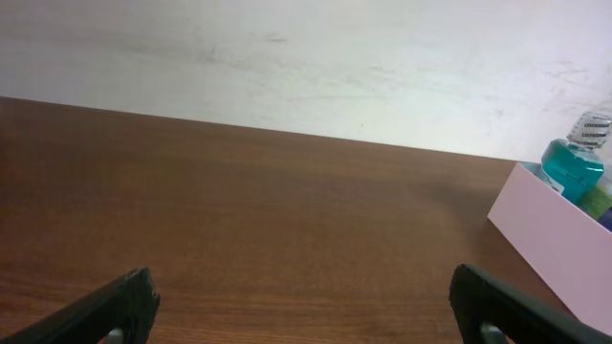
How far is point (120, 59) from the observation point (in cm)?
56.0

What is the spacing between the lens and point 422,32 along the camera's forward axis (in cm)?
53.8

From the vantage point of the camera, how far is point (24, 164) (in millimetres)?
411

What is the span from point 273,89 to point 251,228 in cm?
31.7

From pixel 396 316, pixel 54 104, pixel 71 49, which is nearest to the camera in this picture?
pixel 396 316

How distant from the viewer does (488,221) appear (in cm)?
44.4

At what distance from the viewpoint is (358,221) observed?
15.91 inches

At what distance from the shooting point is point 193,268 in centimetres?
30.2

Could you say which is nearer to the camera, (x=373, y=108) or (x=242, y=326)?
(x=242, y=326)

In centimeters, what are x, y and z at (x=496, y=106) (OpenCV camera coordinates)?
(37.2, -13.0, 60.4)

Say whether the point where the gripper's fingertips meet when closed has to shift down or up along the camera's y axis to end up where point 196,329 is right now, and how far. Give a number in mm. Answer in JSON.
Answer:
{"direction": "down", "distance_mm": 93}

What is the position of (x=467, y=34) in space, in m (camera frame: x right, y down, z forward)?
(0.281, -0.242, 0.539)

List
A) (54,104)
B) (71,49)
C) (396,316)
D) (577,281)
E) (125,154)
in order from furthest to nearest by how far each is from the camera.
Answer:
(54,104)
(71,49)
(125,154)
(577,281)
(396,316)

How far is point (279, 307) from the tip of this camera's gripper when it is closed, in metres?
0.205

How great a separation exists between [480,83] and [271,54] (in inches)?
15.56

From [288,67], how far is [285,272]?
0.389 meters

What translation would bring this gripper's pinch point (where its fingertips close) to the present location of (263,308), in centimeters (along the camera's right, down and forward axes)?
(-3.8, 8.7, 18.1)

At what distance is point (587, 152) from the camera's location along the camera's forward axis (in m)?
0.344

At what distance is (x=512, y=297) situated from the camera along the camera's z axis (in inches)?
2.76

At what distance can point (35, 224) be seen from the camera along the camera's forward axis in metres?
0.324

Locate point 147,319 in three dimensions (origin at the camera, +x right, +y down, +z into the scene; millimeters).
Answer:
(-47, 43, 91)

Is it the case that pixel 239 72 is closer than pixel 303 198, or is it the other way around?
pixel 303 198

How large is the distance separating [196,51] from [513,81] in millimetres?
589

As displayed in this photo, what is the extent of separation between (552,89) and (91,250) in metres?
0.775

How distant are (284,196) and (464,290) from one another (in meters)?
0.349

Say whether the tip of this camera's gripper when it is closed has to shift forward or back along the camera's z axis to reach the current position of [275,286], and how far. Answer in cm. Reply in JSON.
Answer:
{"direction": "forward", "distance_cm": 20.3}
